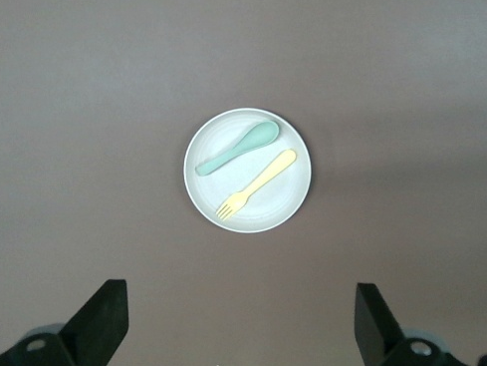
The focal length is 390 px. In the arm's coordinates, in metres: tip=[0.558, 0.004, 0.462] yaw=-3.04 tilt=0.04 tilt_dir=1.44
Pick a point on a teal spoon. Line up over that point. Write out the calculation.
Teal spoon: at (265, 132)
Spot straight below the gripper: (263, 160)
Error right in the image ~ 0.004 m
Error up in the image ~ 0.047 m
Image right, in the arm's axes = (cos(yaw), sin(yaw)) = (cos(-3.04), sin(-3.04)) = (-0.995, -0.101)
Image up, in the arm's axes = (-sin(yaw), cos(yaw)) = (0.101, -0.995)
Move = error right * image right + error up * image up = 0.004 * (-0.995, -0.101) + 0.047 * (0.101, -0.995) = (0.001, -0.047) m
Goal = tip + move = (0.558, 0.004) + (0.001, -0.047) = (0.559, -0.043) m
Length of the move = sqrt(0.001**2 + (-0.047)**2) = 0.047 m
Lined up to begin with (within 0.02 m)? 0.047 >= 0.02, so no
